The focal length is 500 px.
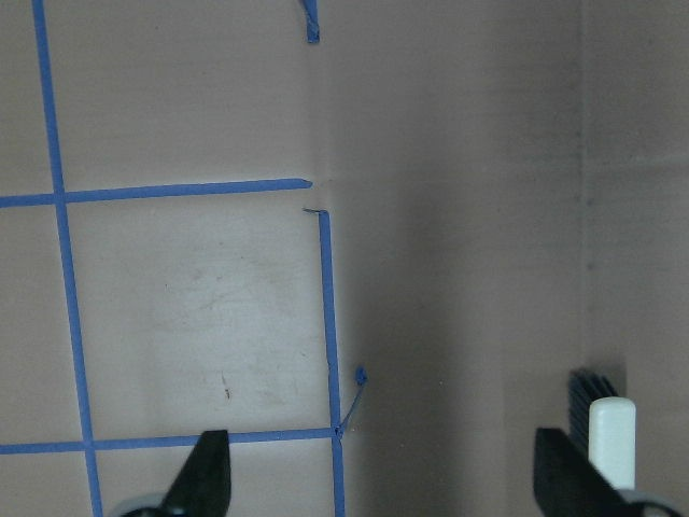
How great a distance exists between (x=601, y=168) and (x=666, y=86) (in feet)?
0.302

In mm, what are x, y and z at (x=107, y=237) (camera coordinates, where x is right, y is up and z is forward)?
(-222, 21, 462)

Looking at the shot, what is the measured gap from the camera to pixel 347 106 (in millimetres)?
450

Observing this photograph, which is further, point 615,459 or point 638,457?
point 638,457

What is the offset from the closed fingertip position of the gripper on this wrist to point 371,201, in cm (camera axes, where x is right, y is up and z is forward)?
(1.0, 11.1, 29.9)

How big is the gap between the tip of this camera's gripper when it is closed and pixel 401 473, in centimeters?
36.4

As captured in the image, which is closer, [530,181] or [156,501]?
[530,181]

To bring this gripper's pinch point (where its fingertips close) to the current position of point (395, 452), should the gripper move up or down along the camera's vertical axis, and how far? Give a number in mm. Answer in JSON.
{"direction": "down", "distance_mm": 130}

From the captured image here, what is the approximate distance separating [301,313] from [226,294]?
0.239 ft

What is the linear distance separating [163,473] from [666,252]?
0.525m

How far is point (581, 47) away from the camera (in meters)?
0.444

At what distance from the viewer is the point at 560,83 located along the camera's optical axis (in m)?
0.448

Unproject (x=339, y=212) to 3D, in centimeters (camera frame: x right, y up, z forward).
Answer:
(-0.7, 4.4, 46.1)

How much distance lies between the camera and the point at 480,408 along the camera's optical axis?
0.482 meters

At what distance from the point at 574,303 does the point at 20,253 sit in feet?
1.704

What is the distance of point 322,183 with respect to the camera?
458mm

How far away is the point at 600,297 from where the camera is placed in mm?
470

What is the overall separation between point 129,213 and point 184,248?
0.193 ft

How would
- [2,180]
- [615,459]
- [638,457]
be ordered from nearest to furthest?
[615,459]
[2,180]
[638,457]

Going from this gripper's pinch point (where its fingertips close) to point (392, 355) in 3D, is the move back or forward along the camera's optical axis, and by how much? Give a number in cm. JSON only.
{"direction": "forward", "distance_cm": 31.6}

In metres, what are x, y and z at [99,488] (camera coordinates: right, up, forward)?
(-0.243, -0.224, 0.489)

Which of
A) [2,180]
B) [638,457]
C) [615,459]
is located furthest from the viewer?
[638,457]

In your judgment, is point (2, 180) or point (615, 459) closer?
point (615, 459)

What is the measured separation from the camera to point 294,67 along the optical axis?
17.55 inches

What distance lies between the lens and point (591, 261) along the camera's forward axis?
0.466 metres

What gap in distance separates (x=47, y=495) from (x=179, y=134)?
0.377 metres

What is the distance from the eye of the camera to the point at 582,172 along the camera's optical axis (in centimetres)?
45.7
